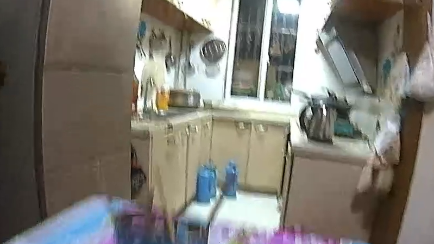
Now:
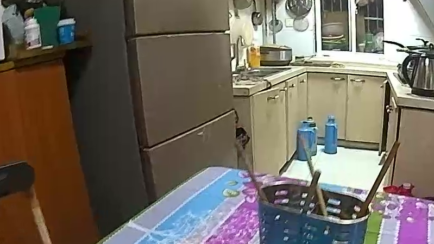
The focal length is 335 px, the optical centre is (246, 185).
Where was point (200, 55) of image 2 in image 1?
[101, 92]
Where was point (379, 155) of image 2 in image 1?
[278, 201]
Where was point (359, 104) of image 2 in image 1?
[261, 151]
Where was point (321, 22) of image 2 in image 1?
[233, 69]
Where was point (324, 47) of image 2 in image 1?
[233, 94]
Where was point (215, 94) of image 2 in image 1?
[112, 132]
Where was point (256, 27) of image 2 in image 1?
[169, 70]
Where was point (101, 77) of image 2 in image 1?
[9, 103]
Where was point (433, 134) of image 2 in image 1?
[325, 180]
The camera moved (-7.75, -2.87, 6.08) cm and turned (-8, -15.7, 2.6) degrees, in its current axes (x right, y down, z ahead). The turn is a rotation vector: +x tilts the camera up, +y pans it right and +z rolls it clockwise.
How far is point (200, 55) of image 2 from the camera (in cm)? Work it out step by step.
In image 1: (101, 92)
Lens distortion: too large to triangulate
Estimated depth ≈ 116.8 cm
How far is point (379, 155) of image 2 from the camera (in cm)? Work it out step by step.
In image 1: (278, 201)
Lens distortion: too large to triangulate
Estimated depth ≈ 298.1 cm
